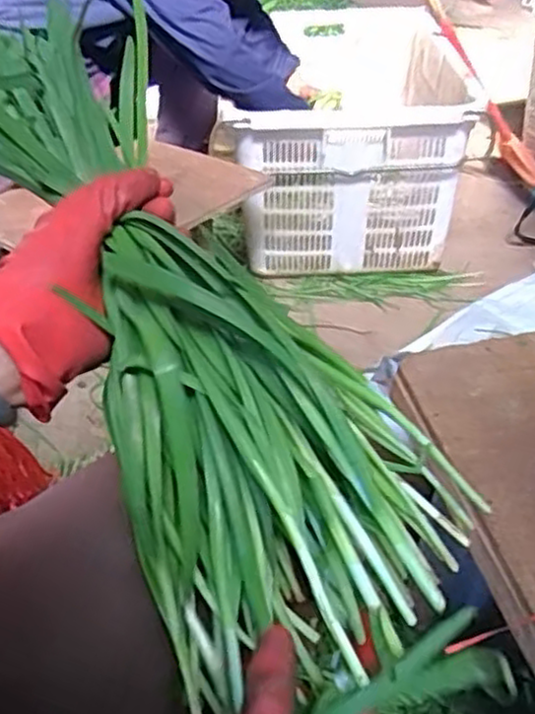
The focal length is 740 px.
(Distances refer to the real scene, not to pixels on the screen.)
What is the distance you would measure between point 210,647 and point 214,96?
1.186 metres

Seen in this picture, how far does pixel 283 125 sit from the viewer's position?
1.299m

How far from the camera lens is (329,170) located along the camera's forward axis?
4.427 ft

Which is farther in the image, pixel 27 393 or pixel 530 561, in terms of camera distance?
pixel 530 561

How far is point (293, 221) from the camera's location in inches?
56.57

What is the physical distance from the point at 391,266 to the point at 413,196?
16.6 cm

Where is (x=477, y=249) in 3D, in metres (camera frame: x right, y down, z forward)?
(0.452, -0.231, 1.616)

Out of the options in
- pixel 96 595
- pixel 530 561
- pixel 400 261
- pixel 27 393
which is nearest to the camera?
pixel 27 393

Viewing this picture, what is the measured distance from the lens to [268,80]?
1335 millimetres

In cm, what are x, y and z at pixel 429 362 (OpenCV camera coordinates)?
(16.0, 0.6, 73.6)

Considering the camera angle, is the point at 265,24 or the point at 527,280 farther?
the point at 265,24

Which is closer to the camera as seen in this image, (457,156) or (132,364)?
(132,364)

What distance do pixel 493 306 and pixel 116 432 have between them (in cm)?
116.0

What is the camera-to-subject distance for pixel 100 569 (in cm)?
41.8

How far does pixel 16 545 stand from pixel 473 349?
0.496m

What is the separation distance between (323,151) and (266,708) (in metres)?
1.137

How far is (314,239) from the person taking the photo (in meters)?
1.467

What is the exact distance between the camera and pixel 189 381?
36.9 cm

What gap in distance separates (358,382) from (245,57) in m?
1.032

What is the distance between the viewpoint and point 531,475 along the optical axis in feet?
2.005

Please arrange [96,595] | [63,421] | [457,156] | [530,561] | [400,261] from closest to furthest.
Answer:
[96,595]
[530,561]
[63,421]
[457,156]
[400,261]

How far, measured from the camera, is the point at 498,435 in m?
0.650

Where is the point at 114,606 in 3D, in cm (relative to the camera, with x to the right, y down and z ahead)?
(-8.7, 14.2, 41.1)
